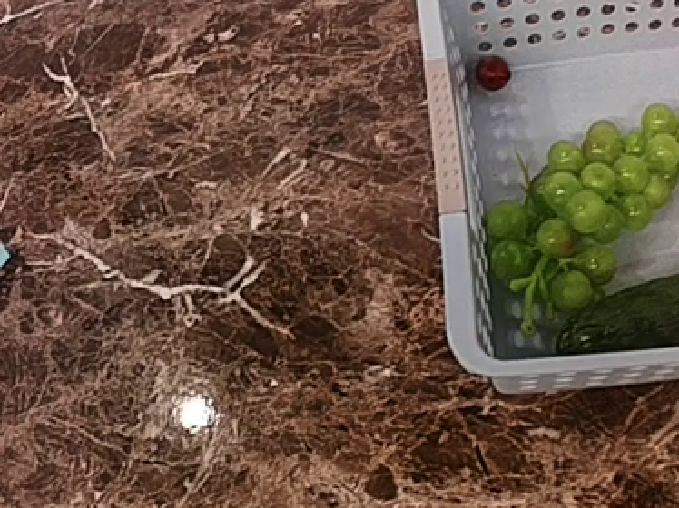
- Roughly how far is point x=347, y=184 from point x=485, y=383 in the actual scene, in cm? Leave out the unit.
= 13.8
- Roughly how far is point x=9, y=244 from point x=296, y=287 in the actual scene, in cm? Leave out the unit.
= 23.9
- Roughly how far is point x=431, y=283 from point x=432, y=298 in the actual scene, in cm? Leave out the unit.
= 0.8
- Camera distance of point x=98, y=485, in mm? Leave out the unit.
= 323
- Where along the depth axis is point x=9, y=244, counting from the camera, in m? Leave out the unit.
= 0.421
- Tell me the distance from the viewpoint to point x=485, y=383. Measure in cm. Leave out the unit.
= 29.1
